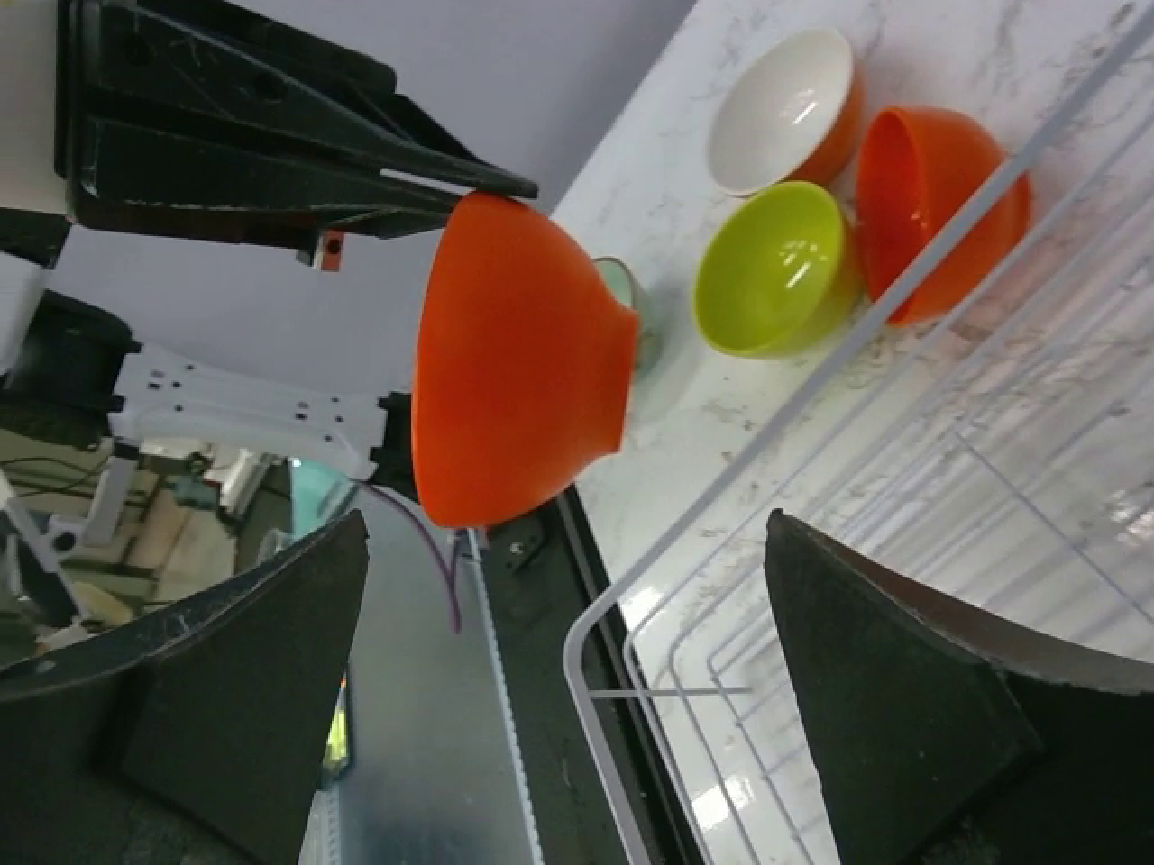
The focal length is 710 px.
To get the dish rack at (987, 469) over to the yellow-green bowl at (779, 278), would it have to go right or left in the image? Return JSON.
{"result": "left"}

With the dish rack at (987, 469) as the reference, is the yellow-green bowl at (779, 278) down or up on screen? Return JSON.
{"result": "up"}

Would a 5 centimetres gap between the fingers be too small for the yellow-green bowl at (779, 278)? Return JSON.
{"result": true}

